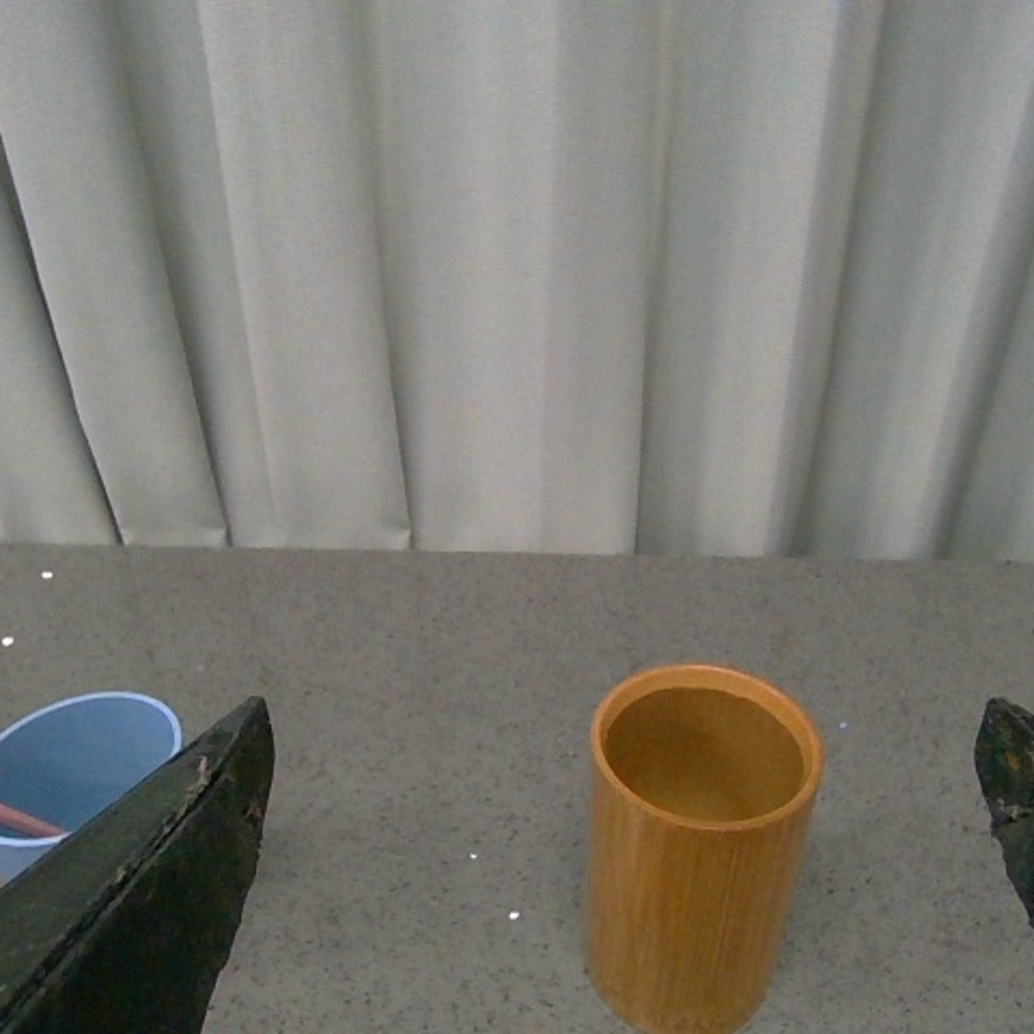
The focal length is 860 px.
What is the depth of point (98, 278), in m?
0.544
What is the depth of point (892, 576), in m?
0.628
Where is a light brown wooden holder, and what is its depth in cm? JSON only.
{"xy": [705, 755], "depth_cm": 34.6}
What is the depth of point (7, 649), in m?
0.560
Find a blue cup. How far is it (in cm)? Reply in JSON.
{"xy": [70, 759], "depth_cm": 34.4}
